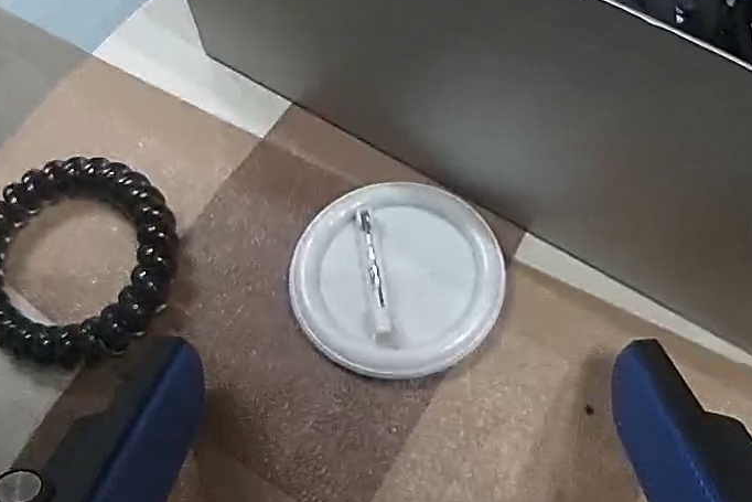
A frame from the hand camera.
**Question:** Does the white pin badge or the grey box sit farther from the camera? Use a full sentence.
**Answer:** Given the white pin badge and the grey box, the farther one from the lens is the white pin badge.

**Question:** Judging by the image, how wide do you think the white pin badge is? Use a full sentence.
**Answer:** For the white pin badge, the width is 4.3 cm.

